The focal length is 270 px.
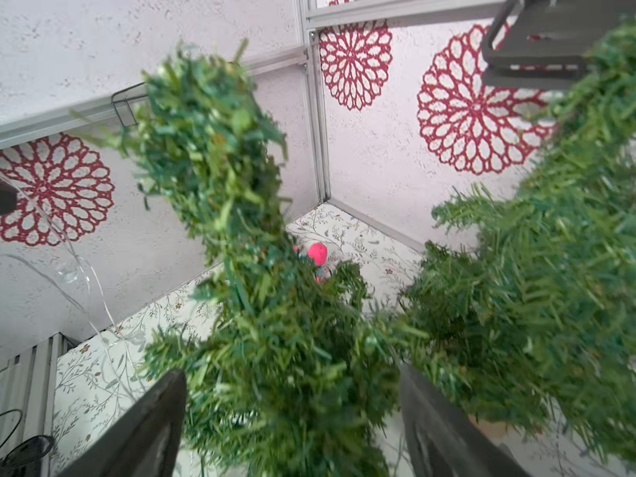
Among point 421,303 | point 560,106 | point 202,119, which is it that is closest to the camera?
point 202,119

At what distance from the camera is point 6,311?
0.459m

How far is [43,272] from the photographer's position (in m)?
0.472

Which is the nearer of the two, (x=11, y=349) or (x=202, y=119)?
(x=202, y=119)

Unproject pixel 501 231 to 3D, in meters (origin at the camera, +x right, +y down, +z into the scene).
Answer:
(0.148, -0.006, 0.233)

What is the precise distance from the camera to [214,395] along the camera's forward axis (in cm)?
12.9

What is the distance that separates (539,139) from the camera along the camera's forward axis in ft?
1.339

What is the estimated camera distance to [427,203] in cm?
59.6

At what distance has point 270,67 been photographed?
22.59 inches

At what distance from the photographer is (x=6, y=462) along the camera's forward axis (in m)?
0.349

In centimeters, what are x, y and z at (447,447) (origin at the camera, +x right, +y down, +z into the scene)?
(3.3, 5.0, 7.3)

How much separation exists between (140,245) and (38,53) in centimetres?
34.7

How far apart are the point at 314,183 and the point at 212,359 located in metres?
0.721

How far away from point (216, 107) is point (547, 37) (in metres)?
0.403

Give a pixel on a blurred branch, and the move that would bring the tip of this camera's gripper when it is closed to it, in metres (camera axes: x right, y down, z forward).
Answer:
(286, 330), offset (-0.006, -0.011, 0.021)

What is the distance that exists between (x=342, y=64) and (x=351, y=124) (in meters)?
0.123

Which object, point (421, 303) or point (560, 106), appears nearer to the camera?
point (560, 106)

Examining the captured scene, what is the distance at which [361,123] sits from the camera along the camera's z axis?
0.635 m
